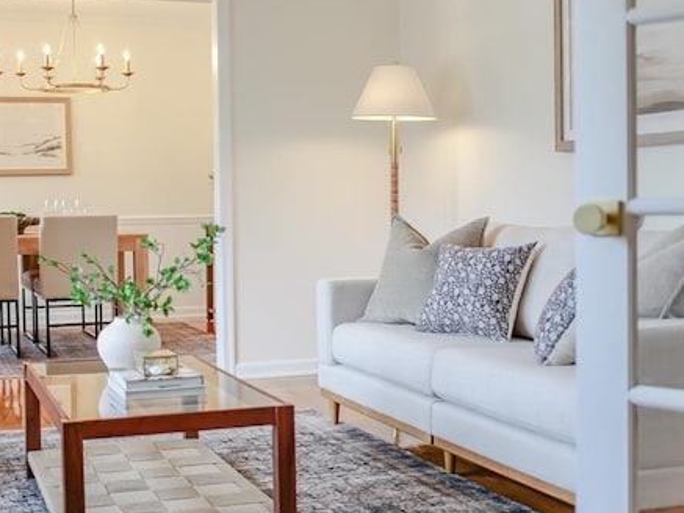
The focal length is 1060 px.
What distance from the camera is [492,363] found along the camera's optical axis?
3.31m

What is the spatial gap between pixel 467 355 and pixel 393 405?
1.85 feet

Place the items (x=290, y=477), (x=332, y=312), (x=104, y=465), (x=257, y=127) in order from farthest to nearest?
(x=257, y=127) → (x=332, y=312) → (x=104, y=465) → (x=290, y=477)

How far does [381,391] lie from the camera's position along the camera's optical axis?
13.3 feet

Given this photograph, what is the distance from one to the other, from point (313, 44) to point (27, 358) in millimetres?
2632

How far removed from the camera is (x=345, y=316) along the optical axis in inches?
178

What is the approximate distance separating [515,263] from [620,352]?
2310 millimetres

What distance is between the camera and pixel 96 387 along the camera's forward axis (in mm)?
3243

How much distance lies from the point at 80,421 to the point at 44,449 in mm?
1319

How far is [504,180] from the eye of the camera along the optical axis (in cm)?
505

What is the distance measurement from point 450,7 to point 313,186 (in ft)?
4.07

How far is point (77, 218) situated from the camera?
6.69 meters

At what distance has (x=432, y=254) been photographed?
14.3ft

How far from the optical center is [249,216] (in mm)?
5828

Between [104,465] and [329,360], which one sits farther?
[329,360]

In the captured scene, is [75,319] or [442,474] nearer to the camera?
[442,474]

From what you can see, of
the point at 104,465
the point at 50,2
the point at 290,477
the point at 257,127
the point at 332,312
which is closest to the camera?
the point at 290,477

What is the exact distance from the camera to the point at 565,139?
4.58m

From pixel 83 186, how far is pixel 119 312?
169 cm

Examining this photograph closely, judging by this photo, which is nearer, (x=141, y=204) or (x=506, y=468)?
(x=506, y=468)

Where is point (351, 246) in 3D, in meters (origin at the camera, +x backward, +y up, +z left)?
(-6.07, 0.06, -0.05)

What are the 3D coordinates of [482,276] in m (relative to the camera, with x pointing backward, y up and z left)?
(-3.95, -0.07, -0.52)

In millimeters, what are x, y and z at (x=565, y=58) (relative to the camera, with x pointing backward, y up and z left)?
(-4579, 849, -959)
